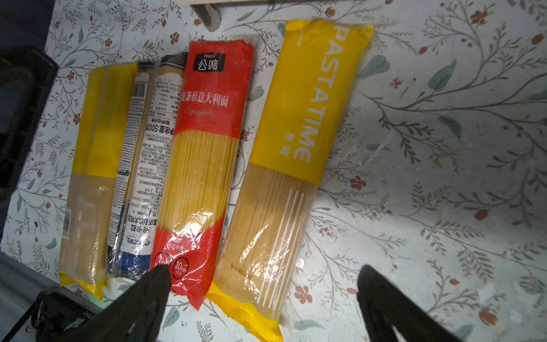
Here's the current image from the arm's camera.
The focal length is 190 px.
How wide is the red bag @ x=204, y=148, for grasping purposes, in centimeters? 7.6
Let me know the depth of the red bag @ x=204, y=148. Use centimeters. 21.5
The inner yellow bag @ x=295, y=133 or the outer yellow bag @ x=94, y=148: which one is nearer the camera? inner yellow bag
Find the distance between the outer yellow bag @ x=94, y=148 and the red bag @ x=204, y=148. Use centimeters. 16.3
